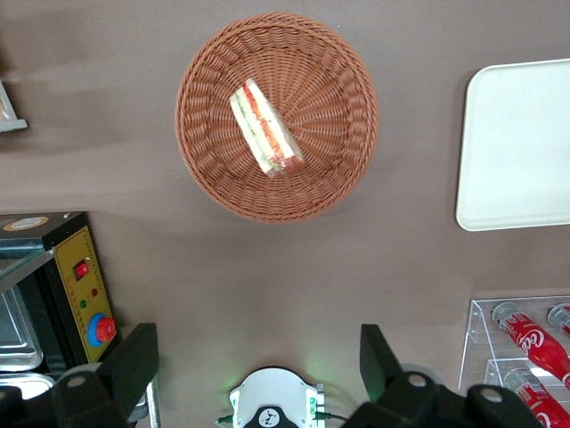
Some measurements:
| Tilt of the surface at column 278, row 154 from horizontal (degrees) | 29 |
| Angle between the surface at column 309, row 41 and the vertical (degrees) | 22 |
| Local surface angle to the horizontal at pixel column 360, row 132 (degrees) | 65 |
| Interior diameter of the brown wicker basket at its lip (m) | 0.273 |
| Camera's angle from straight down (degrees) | 20 |
